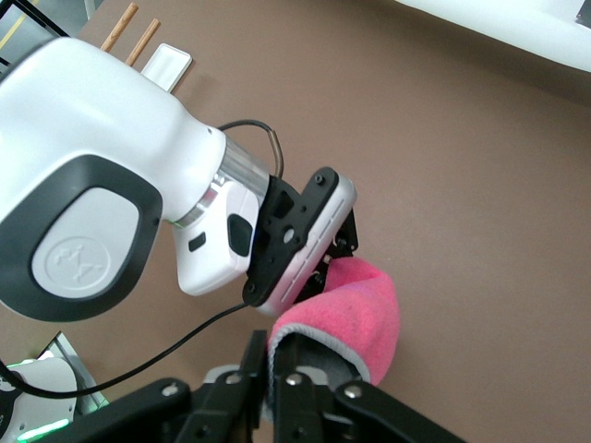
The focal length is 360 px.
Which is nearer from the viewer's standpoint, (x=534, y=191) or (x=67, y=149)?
(x=67, y=149)

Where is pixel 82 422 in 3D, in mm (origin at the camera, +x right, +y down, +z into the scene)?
(-58, 54, 96)

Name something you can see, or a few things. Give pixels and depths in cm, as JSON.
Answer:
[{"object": "edging", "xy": [314, 331], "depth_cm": 14.8}]

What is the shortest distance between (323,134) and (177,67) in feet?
1.330

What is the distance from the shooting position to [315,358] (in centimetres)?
16.6

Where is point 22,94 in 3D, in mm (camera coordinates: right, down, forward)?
(-134, -62, 172)

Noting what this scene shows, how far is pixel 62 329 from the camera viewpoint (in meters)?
0.727

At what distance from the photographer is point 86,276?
19.4 centimetres

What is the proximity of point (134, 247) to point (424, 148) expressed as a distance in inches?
20.23

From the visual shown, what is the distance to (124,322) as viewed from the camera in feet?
2.249

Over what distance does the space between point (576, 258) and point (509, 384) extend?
0.196 meters

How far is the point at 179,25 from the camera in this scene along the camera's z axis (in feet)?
2.817

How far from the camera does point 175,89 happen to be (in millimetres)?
805

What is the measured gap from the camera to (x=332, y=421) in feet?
0.347

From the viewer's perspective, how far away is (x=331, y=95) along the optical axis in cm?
67.6

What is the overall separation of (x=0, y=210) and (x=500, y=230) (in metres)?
0.570

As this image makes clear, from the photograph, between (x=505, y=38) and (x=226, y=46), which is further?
(x=226, y=46)
